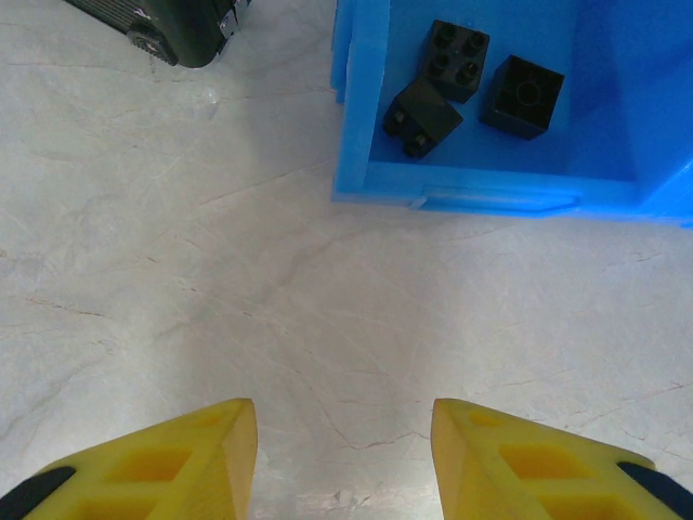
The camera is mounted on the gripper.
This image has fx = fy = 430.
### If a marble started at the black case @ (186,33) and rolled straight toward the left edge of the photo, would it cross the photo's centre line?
no

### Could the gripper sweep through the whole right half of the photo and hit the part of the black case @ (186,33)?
no

